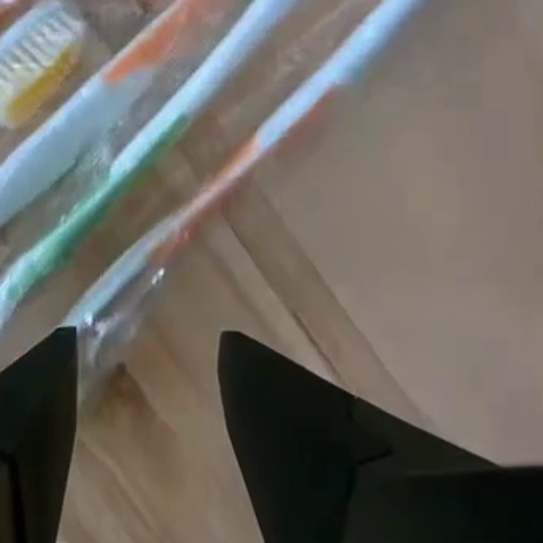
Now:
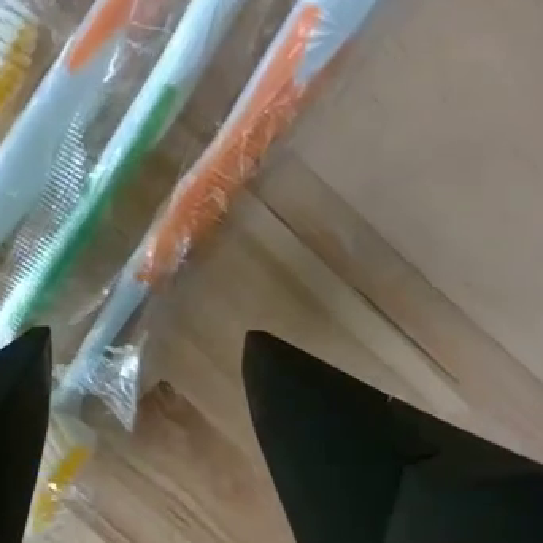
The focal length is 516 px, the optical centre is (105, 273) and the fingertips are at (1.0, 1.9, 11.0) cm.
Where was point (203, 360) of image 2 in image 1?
[158, 348]
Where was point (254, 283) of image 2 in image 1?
[214, 292]
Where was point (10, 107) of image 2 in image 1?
[46, 103]
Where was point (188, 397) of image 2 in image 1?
[139, 380]
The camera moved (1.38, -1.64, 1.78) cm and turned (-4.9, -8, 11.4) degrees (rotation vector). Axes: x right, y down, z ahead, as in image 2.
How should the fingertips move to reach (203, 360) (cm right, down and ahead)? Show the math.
Same point in image 1: (158, 348)
Lens distortion: small
Without the rotation = (158, 348) rotated by (4.9, 8, -11.4) degrees = (241, 286)
Shift in y = 286 − 360 = -74 px
Pixels from centre = 286 − 273 = 13 px
Depth = (focal length × move down − pixels from centre × move ahead) ÷ shift = (516 × (-1.64) − 13 × 1.78) ÷ (-74) = (-846.24 − 23.14) ÷ (-74) = -869.38 ÷ (-74) = 11.7 cm
Right of the camera = (x − centre x) × depth ÷ focal length = (203 − 105) × 11.7 ÷ 516 = 2.2 cm
Down from the camera = (y − centre y) × depth ÷ focal length = (360 − 273) × 11.7 ÷ 516 = 2.0 cm
From the fingertips = (right, down, depth) − fingertips = (2.2, 2.0, 11.7) − (1.0, 1.9, 11.0) = (1.2, 0.1, 0.7) cm
Is that point where the fingertips would close? maybe
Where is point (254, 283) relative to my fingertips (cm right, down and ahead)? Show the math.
Same point in image 1: (214, 292)
Lens distortion: small
Without the rotation = (214, 292) rotated by (4.9, 8, -11.4) degrees = (289, 218)
Shift in y = 218 − 283 = -65 px
Pixels from centre = 218 − 273 = -55 px
Depth = (focal length × move down − pixels from centre × move ahead) ÷ shift = (516 × (-1.64) − (-55) × 1.78) ÷ (-65) = (-846.24 − (-97.9)) ÷ (-65) = -748.34 ÷ (-65) = 11.5 cm
Right of the camera = (x − centre x) × depth ÷ focal length = (254 − 105) × 11.5 ÷ 516 = 3.3 cm
Down from the camera = (y − centre y) × depth ÷ focal length = (283 − 273) × 11.5 ÷ 516 = 0.2 cm
From the fingertips = (right, down, depth) − fingertips = (3.3, 0.2, 11.5) − (1.0, 1.9, 11.0) = (2.3, -1.7, 0.5) cm
Is that point where the fingertips would close? maybe
